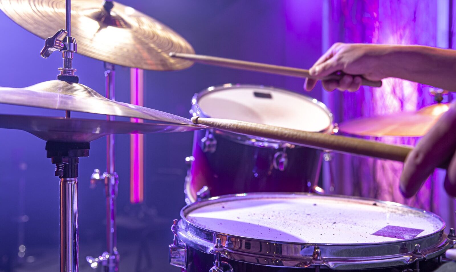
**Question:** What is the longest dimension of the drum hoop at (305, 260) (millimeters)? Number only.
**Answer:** 382

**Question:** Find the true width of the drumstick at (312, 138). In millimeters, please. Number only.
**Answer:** 15

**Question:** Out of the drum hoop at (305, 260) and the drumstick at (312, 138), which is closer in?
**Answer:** drumstick

